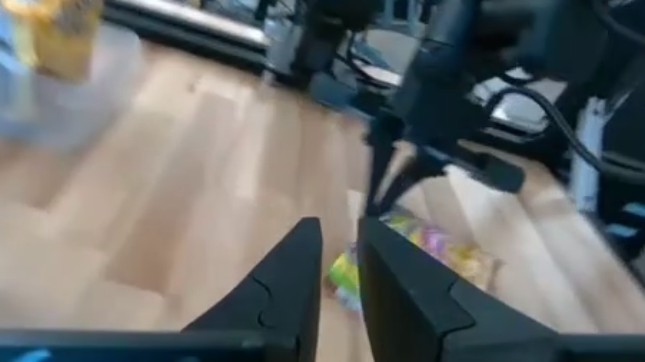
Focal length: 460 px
deeper object, the spot at 178,7 vs the spot at 575,235: spot at 178,7
deeper object, the spot at 611,348 vs the spot at 16,10: spot at 16,10
deeper object, the spot at 117,352 vs the spot at 232,69: spot at 232,69
the spot at 406,351 distance to camera (inches): 3
real distance the spot at 575,235 to the spot at 178,7 (inches): 24
